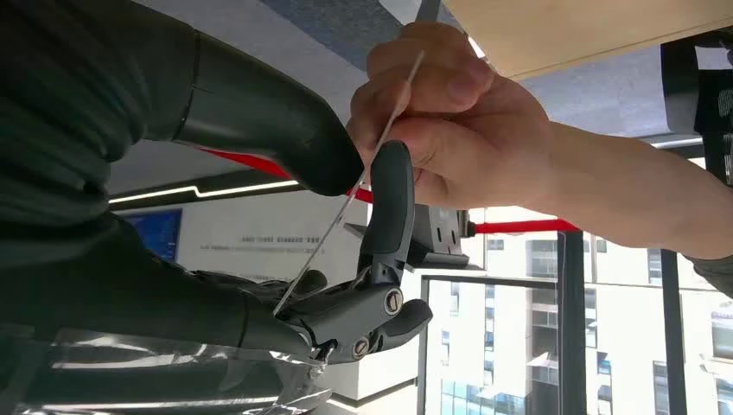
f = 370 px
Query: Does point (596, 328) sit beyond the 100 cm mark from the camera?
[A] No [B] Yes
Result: B
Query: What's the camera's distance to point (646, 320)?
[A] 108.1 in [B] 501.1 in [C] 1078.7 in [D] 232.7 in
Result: A
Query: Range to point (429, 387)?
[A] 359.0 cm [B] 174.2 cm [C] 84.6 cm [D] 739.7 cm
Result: A
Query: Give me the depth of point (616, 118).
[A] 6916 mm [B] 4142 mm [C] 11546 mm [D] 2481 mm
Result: D
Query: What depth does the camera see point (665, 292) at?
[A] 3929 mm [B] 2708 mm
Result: B
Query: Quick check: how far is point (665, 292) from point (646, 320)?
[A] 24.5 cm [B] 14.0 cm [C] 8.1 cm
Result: A
